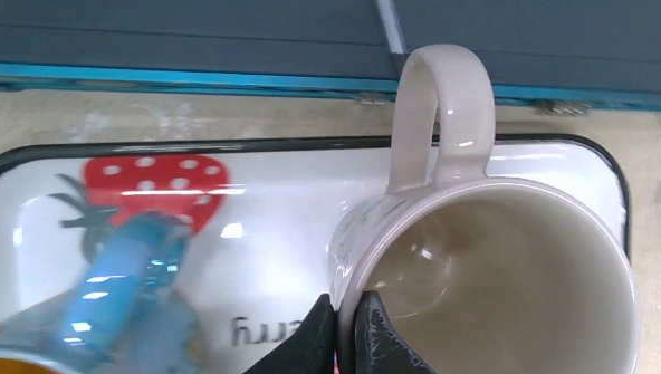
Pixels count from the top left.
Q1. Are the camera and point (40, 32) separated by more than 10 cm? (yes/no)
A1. yes

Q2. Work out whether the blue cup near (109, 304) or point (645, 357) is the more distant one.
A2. point (645, 357)

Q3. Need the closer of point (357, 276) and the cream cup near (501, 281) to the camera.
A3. point (357, 276)

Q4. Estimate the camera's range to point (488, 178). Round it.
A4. 13 cm

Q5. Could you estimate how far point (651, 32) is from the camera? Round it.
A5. 23 cm

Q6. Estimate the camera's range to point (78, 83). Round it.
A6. 23 cm

